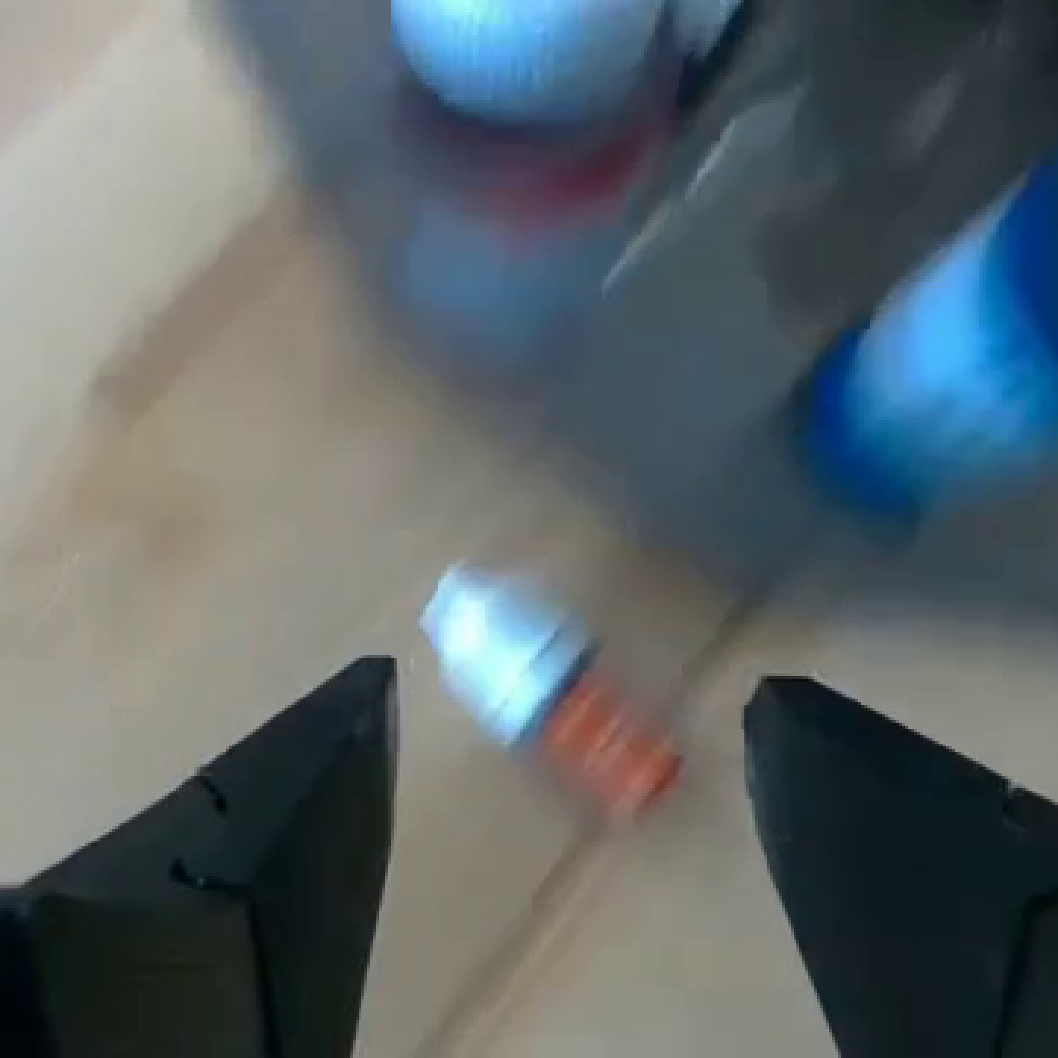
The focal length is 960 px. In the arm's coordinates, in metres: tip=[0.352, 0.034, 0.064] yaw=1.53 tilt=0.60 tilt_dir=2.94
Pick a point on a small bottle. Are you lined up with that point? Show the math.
Small bottle: at (515, 648)
Spot straight below the gripper: (514, 729)
Error right in the image ≈ 0.000 m
Error up in the image ≈ 0.014 m
Image right, in the arm's axes = (cos(yaw), sin(yaw)) = (cos(1.53), sin(1.53)) = (0.041, 0.999)
Image up, in the arm's axes = (-sin(yaw), cos(yaw)) = (-0.999, 0.041)
Move = error right * image right + error up * image up = 0.000 * (0.041, 0.999) + 0.014 * (-0.999, 0.041) = (-0.014, 0.001) m
New position = tip + move = (0.352, 0.034) + (-0.014, 0.001) = (0.338, 0.035) m
Length of the move = sqrt((-0.014)^2 + 0.001^2) = 0.014 m
Lined up (within 0.02 m)? 0.014 < 0.02, so yes
